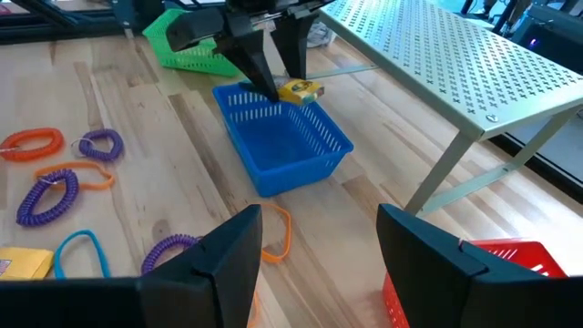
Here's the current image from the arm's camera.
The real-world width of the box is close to 1.7 in.
